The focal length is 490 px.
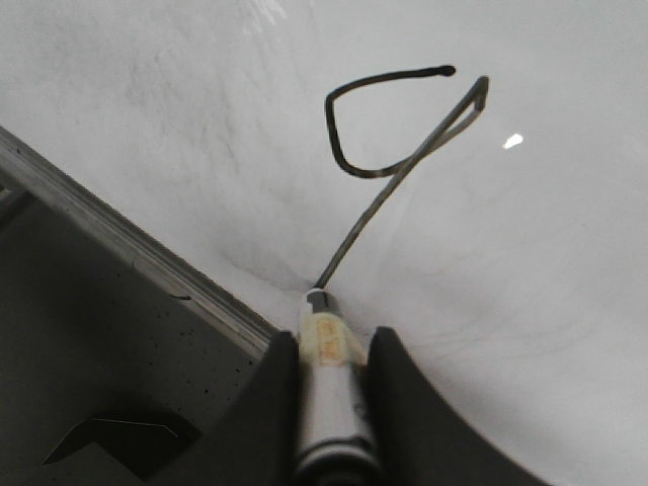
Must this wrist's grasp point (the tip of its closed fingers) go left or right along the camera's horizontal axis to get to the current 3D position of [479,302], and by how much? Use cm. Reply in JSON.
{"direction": "right", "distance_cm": 5.5}

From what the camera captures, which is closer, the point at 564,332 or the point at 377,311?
the point at 564,332

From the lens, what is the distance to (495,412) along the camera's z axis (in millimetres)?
192

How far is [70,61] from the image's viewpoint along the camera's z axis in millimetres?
228

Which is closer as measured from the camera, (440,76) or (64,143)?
(440,76)

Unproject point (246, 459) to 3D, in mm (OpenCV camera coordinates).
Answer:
(-11, 30, 66)

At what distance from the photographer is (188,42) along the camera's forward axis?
20.1 centimetres

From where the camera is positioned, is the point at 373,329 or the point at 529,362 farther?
the point at 373,329

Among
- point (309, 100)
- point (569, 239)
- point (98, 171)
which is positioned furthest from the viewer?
point (98, 171)

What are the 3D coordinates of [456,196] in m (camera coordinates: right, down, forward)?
(0.045, -0.013, 0.176)

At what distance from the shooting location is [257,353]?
0.725 feet

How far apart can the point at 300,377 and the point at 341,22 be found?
0.131 metres

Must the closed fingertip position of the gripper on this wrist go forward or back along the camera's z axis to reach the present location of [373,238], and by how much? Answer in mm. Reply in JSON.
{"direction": "forward", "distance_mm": 76}

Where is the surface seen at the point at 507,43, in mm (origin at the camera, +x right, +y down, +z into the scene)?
(56, -60, 157)

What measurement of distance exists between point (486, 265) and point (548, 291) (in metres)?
0.022

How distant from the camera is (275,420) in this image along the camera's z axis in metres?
0.076

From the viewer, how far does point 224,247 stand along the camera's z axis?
0.727 ft

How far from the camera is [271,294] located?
0.218m

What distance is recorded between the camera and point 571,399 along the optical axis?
0.180 m

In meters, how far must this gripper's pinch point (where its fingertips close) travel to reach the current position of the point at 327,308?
0.089

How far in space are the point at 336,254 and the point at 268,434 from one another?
130mm

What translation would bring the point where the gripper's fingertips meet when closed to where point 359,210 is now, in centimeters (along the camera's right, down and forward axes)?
(1.2, -4.0, 7.5)

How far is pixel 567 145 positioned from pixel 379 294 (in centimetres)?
8.6

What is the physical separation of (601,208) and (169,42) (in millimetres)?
174

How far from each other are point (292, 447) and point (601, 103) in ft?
0.449

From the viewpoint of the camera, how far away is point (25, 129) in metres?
0.251

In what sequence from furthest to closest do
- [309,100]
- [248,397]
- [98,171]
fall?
[98,171] → [309,100] → [248,397]
